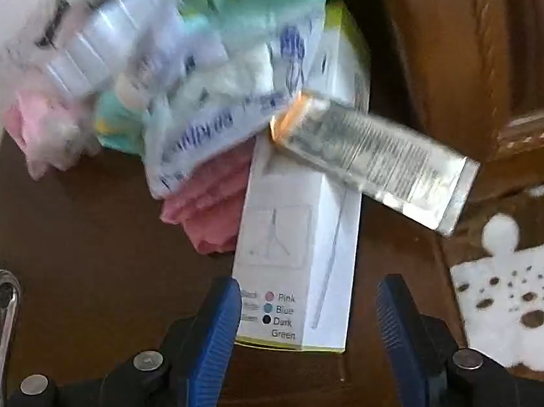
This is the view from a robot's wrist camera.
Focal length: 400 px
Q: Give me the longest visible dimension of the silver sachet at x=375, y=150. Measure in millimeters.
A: 97 millimeters
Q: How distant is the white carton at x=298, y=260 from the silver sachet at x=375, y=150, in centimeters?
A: 6.1 centimeters
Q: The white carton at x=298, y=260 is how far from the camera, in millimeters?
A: 169 millimeters
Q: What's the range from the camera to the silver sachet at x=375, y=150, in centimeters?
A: 18.2 centimeters
